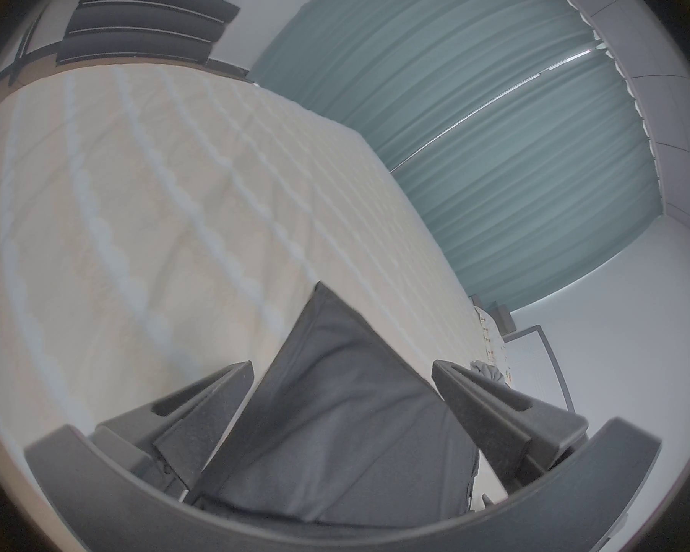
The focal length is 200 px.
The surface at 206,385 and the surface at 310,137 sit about 546mm from each other.
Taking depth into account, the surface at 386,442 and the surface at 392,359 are 109mm apart.
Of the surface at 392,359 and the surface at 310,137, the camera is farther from the surface at 310,137.
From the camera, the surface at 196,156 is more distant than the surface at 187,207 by 24mm.
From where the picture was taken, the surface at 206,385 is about 66mm away.
